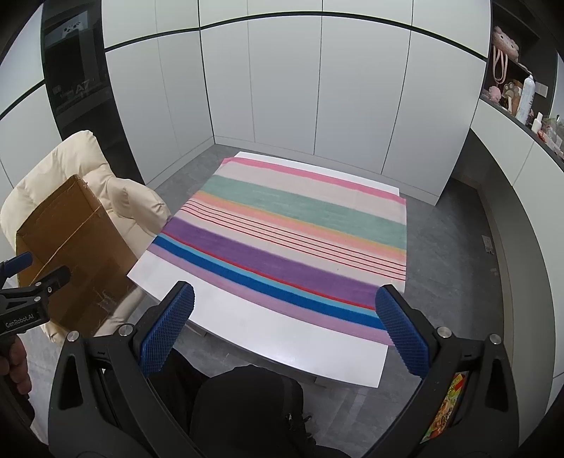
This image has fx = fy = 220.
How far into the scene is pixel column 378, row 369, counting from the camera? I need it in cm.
27.4 cm
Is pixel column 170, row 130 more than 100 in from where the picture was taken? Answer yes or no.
No
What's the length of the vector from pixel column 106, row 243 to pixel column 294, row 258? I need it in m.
0.392 m
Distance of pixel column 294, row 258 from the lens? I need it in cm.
43.3 cm
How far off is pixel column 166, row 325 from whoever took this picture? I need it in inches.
3.0 in
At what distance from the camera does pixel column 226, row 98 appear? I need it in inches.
54.9 in
